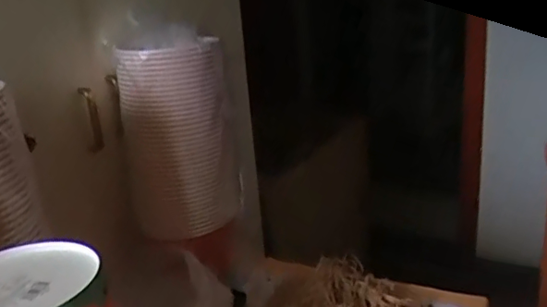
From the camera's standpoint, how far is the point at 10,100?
0.543 m

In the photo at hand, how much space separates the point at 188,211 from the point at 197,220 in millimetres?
21

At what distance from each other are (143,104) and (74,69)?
123mm

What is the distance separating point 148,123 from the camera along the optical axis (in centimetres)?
81.0

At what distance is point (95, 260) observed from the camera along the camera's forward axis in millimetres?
448

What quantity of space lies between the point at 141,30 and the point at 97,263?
0.436 metres

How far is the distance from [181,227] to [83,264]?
424mm

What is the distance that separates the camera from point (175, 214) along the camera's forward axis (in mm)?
862

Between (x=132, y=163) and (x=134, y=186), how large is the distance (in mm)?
41

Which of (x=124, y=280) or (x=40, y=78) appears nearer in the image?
(x=40, y=78)

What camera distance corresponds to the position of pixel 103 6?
31.17 inches

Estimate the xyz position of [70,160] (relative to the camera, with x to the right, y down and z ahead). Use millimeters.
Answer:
(-323, 11, 853)

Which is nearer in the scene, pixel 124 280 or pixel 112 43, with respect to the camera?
pixel 112 43

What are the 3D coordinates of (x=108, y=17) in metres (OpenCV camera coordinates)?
(-0.246, -0.203, 0.799)

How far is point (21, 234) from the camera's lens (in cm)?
54.0

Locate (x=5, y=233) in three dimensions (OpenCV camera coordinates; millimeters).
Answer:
(-262, 78, 523)

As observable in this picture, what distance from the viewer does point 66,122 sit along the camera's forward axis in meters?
0.826

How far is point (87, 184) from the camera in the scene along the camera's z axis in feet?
2.840

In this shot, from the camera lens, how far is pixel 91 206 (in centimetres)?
87.6

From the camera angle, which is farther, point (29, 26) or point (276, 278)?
point (276, 278)

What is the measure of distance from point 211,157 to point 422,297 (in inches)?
16.33
